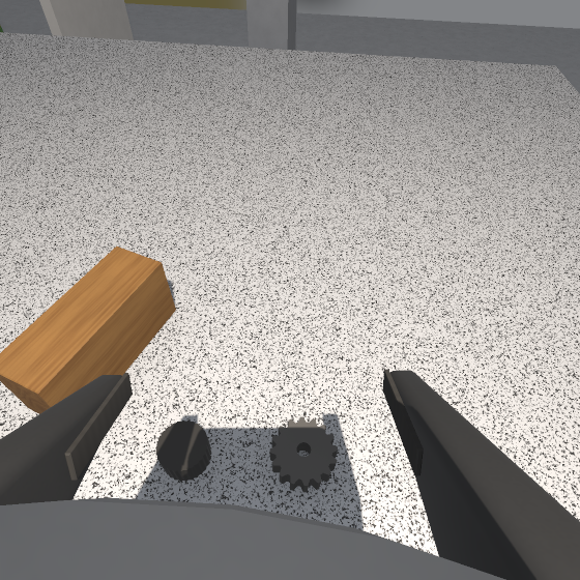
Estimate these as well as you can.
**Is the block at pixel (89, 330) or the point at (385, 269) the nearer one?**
The block at pixel (89, 330).

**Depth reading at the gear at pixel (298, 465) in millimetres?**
~252 millimetres.

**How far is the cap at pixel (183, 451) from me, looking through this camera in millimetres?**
~252 millimetres.

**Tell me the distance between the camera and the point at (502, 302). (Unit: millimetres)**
~362 millimetres.

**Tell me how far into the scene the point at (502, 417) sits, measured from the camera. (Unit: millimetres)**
~291 millimetres.

